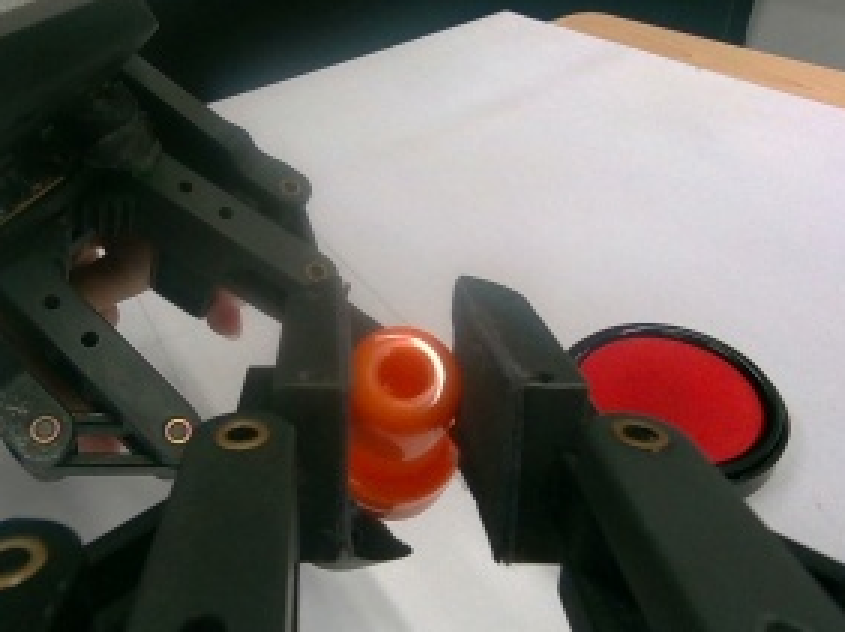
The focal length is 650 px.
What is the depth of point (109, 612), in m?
0.06
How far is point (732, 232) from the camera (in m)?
0.29
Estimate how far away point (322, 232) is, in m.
0.33
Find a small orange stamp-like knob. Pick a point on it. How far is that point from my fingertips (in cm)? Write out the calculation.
Where the fingertips would meet: pixel (394, 345), depth: about 11.2 cm
Small orange stamp-like knob: pixel (409, 384), depth: about 9.5 cm
Ahead = object depth - fingertip depth = 9.5 - 11.2 = -1.7 cm
Right of the fingertips: about 0.1 cm
Down from the fingertips: about 0.4 cm
Straight-line distance = sqrt(ahead^2 + right^2 + down^2) = sqrt((-1.7)^2 + 0.1^2 + 0.4^2) = 1.7 cm
